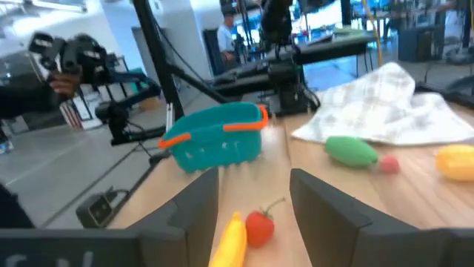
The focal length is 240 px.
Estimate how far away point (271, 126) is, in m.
0.69
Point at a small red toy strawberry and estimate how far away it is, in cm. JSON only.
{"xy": [259, 222], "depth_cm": 30.3}
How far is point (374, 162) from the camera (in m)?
0.39
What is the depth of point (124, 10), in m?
5.09
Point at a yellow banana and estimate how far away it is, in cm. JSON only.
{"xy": [229, 256], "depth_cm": 26.3}
